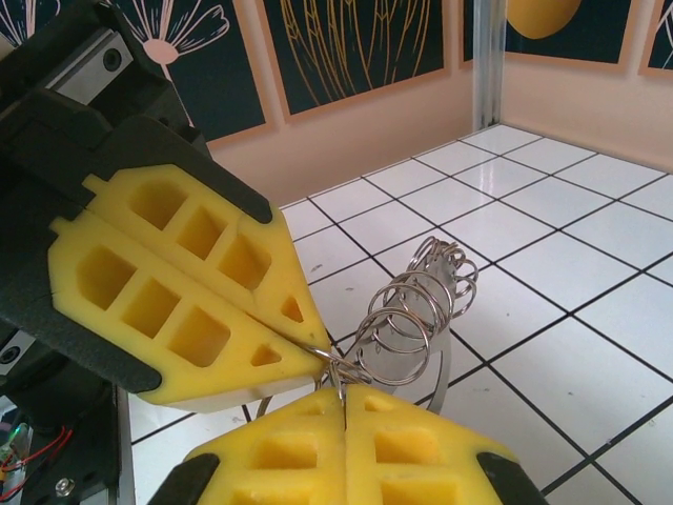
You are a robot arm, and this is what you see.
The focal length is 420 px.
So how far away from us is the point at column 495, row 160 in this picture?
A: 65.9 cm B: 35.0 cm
A
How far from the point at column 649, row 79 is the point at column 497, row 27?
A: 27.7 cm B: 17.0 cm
A
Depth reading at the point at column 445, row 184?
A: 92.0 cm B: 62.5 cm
B
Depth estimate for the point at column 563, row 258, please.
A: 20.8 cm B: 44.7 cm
B
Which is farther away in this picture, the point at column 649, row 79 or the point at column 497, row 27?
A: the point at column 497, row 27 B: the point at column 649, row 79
A
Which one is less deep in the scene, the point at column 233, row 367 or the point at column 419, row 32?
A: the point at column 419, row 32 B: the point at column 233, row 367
B
